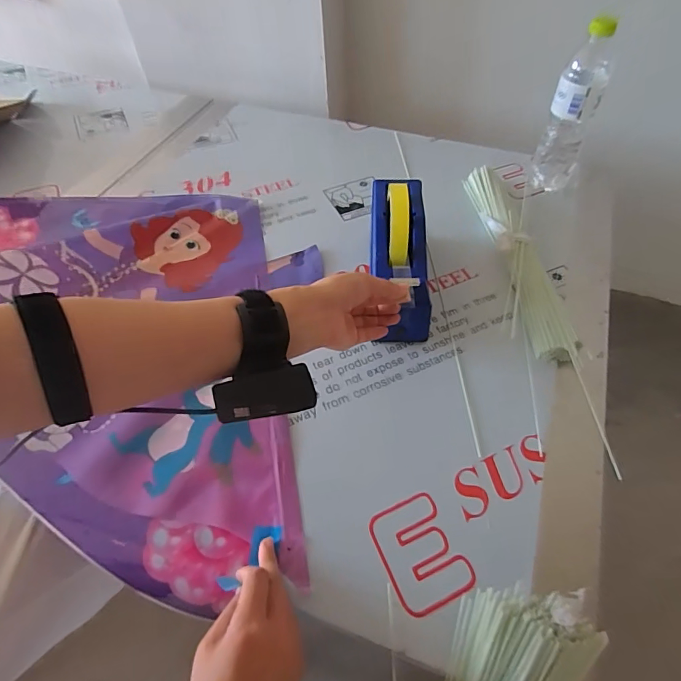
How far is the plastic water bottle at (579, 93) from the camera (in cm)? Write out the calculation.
Endpoints: (606, 14), (543, 192)
True size ≈ 27.7 cm
Size in the image = sqrt((606 - 543)^2 + (192 - 14)^2) = 189 px
Focal length ≈ 440 px
Distance = focal length * true size / size in the image = 440 * 27.7 / 189 = 64.5 cm
